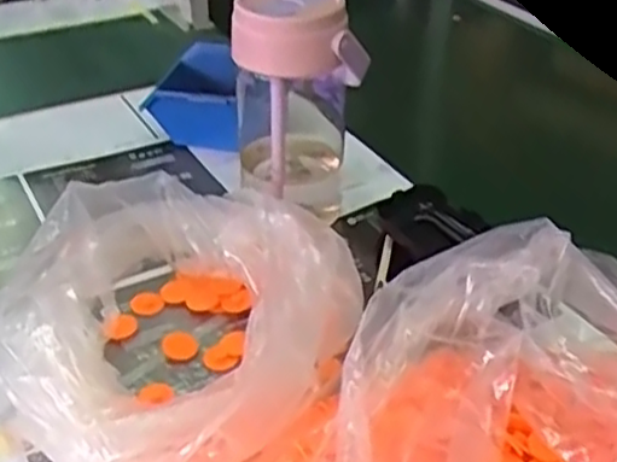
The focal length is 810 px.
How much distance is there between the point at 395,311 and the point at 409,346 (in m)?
0.022

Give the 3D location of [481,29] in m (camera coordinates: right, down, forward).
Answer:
(0.254, -0.297, 1.193)

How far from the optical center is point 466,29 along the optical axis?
120.8 cm

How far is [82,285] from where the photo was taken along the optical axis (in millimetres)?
530

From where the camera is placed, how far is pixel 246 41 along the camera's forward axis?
1.783ft

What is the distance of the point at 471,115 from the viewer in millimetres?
1243

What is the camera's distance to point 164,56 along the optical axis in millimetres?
953

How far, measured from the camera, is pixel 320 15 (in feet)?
1.735

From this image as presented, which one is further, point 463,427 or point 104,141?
point 104,141

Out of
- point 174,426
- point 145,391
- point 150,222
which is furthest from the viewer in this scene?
point 150,222

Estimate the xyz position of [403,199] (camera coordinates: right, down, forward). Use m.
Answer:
(0.069, -0.023, 0.584)

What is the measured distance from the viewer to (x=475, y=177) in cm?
125.9

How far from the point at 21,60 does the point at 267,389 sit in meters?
0.635

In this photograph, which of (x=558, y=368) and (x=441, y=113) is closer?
(x=558, y=368)

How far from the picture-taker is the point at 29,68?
0.913m

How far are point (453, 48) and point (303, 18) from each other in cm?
75.1

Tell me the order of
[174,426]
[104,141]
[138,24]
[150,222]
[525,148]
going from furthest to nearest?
[525,148], [138,24], [104,141], [150,222], [174,426]

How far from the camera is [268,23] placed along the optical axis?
1.734 ft

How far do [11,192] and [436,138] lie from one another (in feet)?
2.571

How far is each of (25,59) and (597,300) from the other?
28.06 inches

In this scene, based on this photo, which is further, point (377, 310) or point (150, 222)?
point (150, 222)

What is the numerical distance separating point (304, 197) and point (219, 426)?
0.833 ft

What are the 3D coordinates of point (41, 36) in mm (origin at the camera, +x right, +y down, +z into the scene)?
(-314, -229, 959)
